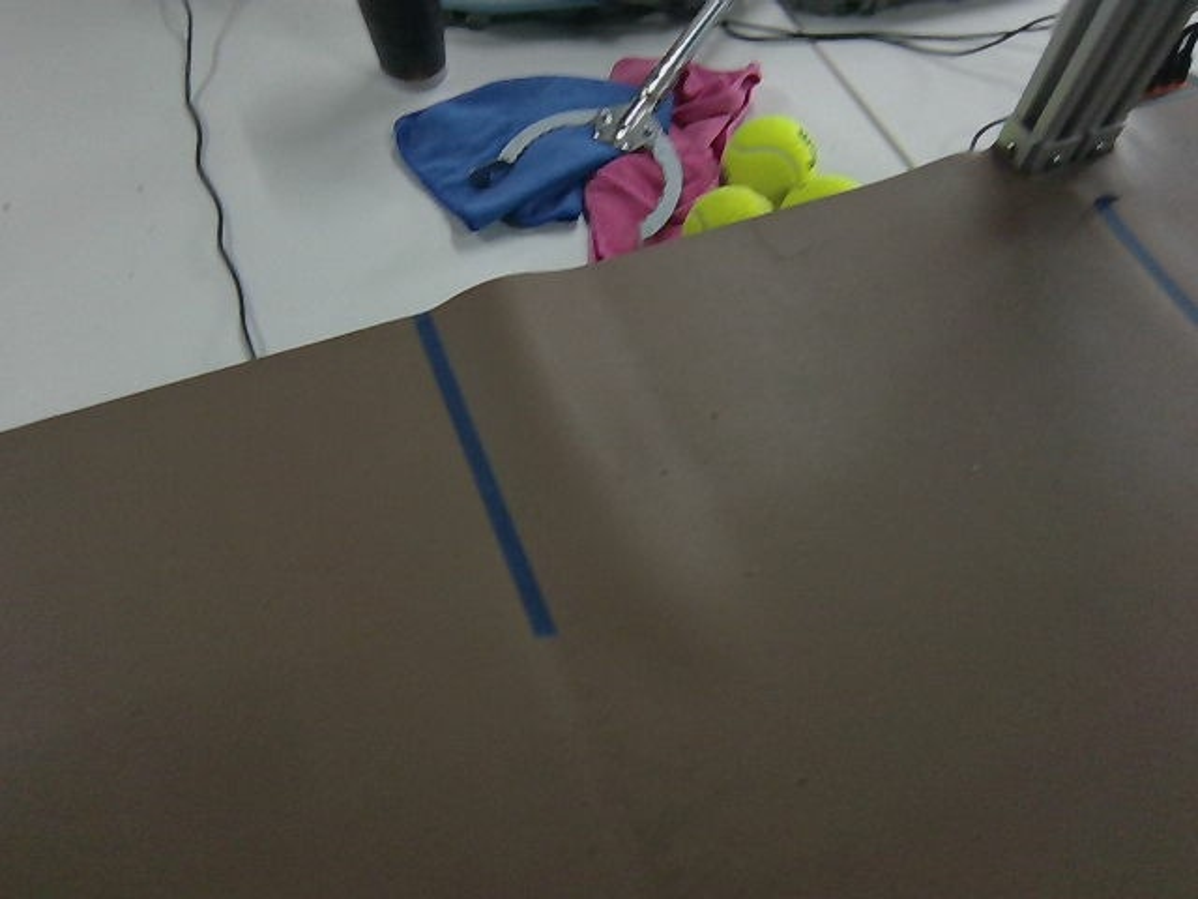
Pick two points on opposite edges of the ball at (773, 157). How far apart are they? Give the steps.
Real size: about 7.1 cm
Endpoints: (732, 138), (809, 173)
Size in pixels = sqrt((809 - 732)^2 + (173 - 138)^2) = 85 px
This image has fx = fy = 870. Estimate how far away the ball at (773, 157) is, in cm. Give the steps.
Depth = focal length * real size / size in pixels = 870 * 7.1 / 85 = 72.7 cm
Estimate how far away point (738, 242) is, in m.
0.532
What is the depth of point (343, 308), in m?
0.626
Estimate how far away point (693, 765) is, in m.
0.368
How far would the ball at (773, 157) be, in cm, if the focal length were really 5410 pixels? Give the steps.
Depth = focal length * real size / size in pixels = 5410 * 7.1 / 85 = 451.9 cm
